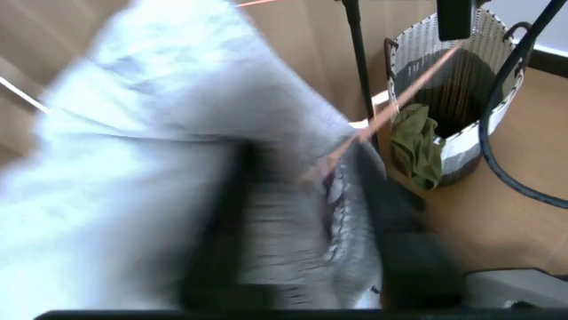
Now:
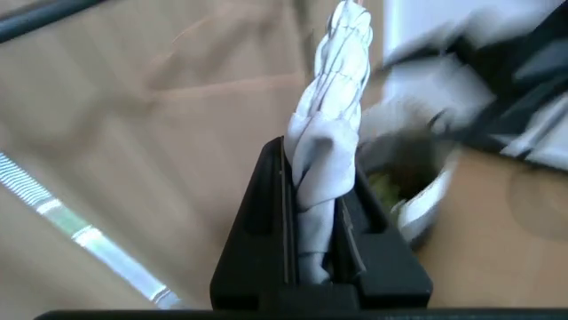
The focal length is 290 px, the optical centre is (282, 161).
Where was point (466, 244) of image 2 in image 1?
[515, 177]
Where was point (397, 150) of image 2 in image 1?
[453, 67]
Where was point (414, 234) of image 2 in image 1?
[457, 166]
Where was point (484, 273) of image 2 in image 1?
[528, 209]
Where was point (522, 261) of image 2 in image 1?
out of view
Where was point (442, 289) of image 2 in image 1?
[475, 220]
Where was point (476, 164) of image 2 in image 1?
[554, 84]
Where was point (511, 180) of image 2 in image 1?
out of view
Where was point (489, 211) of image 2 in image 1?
[554, 142]
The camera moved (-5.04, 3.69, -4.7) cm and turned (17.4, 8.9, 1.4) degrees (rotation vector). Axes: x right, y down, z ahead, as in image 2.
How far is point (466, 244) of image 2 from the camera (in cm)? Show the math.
In image 1: (515, 177)
Lens distortion: small
With the camera's turn undone = (515, 177) rotated by (-17.4, -8.9, -1.4) degrees = (461, 258)
Parallax in y = 258 - 244 = 14 px
Pixels from centre = 258 - 161 = 97 px
Depth = (focal length * move down - pixels from centre * move ahead) / parallax = (290 * 3.69 - 97 * (-4.7)) / 14 = (1070.1 - (-455.9)) / 14 = 1526 / 14 = 109.0 cm
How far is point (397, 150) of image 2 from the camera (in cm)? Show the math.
In image 1: (453, 67)
Lens distortion: small
With the camera's turn undone = (453, 67) rotated by (-17.4, -8.9, -1.4) degrees = (389, 158)
Parallax in x = 389 - 397 = -8 px, too small to triangulate
Estimated depth ≈ 136.8 cm
